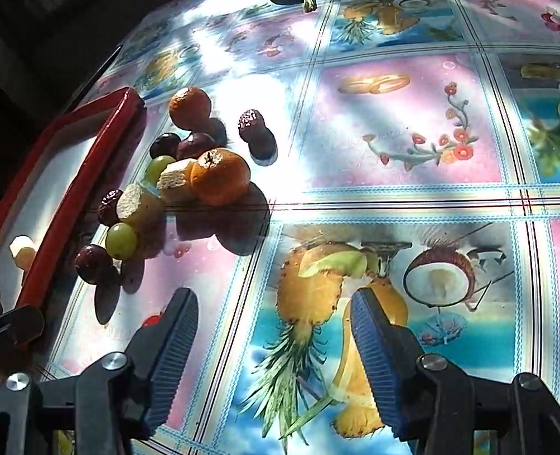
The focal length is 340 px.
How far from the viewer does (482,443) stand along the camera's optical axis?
0.314ft

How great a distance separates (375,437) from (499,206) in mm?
120

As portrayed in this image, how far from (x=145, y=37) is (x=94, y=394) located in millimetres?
634

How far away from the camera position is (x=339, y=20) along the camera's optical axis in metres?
0.295

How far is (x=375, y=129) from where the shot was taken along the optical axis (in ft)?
0.661

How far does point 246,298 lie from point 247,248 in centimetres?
2.9

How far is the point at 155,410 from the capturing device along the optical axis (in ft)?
0.231

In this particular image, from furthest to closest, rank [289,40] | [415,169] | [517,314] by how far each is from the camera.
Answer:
1. [289,40]
2. [415,169]
3. [517,314]

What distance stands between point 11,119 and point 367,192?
198.0 cm

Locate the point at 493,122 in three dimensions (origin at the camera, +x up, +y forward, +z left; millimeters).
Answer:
(60, 169, -128)

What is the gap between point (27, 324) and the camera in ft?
0.443

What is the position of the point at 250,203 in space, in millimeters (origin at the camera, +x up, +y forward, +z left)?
(15, 207, 18)

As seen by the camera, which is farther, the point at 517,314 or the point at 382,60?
the point at 382,60

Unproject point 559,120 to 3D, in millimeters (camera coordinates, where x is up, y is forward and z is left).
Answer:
(62, 150, -171)

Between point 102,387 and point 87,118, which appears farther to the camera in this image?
point 87,118

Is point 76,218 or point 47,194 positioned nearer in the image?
point 76,218

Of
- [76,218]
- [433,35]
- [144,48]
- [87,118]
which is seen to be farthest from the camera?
[144,48]

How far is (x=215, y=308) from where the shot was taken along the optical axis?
175 mm

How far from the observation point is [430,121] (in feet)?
0.618

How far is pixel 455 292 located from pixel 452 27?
0.233 metres

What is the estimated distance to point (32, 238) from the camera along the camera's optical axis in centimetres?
29.5

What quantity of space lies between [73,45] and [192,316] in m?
1.973

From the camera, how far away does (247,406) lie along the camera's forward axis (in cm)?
14.0
